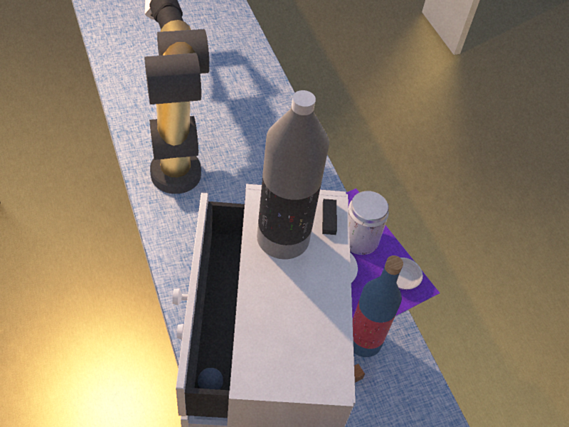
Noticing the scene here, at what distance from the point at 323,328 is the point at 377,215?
50.1 cm

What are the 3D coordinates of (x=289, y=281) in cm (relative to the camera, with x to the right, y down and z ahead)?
(0.7, 10.7, 108.7)

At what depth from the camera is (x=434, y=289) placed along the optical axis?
5.081 feet

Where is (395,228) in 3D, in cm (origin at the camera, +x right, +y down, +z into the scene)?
(40.1, 5.3, 249.5)

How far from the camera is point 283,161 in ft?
3.05

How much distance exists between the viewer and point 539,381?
7.136ft

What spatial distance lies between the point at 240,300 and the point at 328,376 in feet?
0.58

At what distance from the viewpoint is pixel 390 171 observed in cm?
265.9

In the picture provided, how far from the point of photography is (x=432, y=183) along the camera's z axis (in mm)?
2641

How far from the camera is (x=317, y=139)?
36.41 inches

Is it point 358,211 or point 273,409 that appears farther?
point 358,211

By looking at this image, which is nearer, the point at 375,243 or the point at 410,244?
the point at 375,243

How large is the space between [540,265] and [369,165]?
0.72 metres

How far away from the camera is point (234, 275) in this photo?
122.3cm

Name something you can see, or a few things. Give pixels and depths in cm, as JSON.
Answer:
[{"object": "ball", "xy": [210, 379], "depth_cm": 106.0}, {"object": "jar", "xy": [366, 221], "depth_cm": 148.8}, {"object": "bottle", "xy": [291, 179], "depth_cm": 95.4}]

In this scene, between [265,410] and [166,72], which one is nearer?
[265,410]

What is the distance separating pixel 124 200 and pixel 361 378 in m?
1.35

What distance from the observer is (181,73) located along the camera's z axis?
4.325 ft
